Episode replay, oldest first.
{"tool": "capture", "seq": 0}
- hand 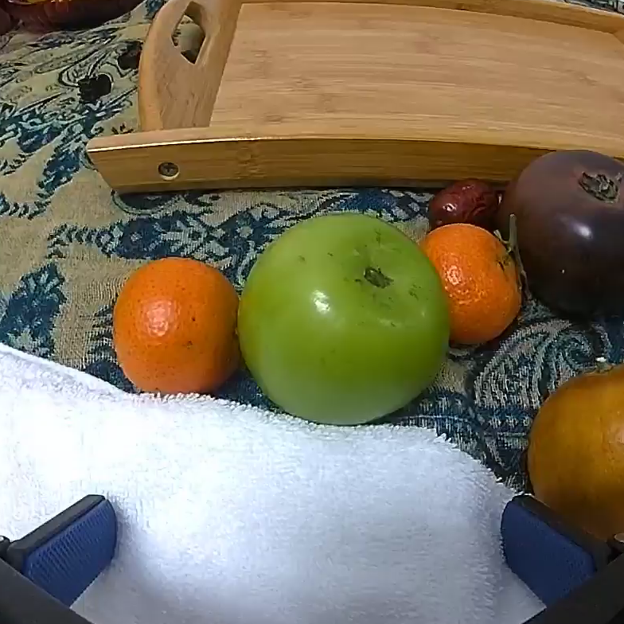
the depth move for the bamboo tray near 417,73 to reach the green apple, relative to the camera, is closer
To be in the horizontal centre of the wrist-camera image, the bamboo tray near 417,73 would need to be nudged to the left.
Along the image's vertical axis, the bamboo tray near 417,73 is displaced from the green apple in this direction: up.
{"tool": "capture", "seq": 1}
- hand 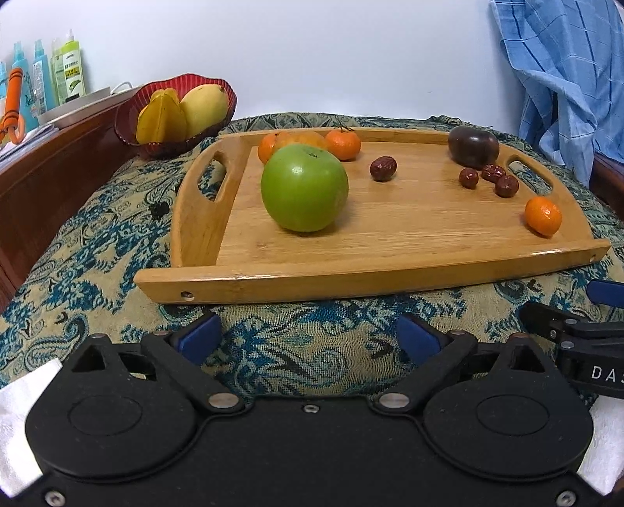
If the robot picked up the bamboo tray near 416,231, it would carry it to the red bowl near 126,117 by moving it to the left in the frame.
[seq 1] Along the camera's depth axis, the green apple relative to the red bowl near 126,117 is closer.
